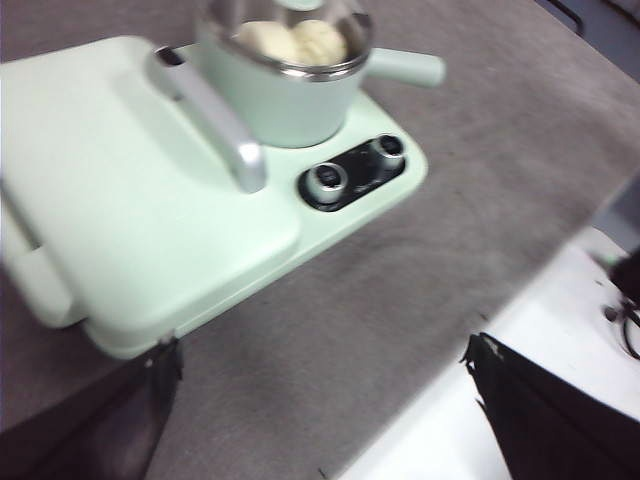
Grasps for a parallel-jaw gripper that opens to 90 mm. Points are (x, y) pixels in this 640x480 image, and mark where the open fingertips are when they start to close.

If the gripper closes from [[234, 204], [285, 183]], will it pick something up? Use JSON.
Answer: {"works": false, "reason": "slips"}

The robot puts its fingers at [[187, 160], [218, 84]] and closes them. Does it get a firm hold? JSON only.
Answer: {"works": false, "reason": "blocked"}

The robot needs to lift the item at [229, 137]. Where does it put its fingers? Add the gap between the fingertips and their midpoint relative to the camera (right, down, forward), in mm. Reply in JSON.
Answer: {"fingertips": [[192, 163], [255, 125]], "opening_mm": 66, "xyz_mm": [-80, -76, 356]}

